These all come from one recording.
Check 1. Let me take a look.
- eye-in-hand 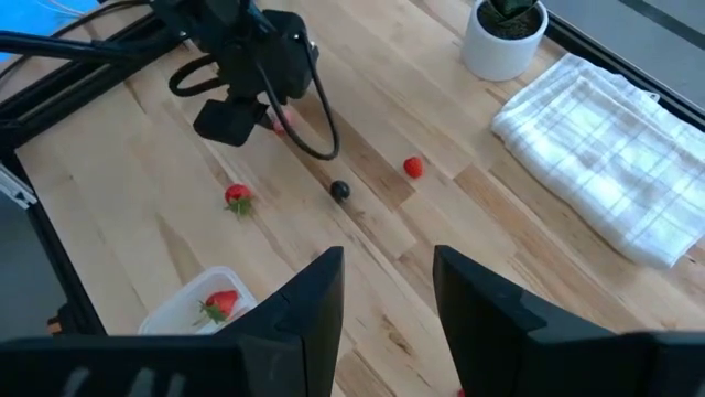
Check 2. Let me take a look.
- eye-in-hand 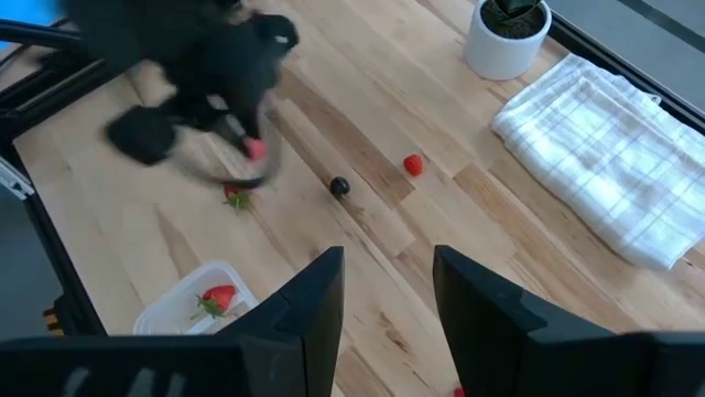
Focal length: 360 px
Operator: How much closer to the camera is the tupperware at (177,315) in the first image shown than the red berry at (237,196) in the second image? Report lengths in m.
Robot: 0.063
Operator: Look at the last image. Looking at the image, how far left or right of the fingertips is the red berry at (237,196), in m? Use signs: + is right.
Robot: -0.171
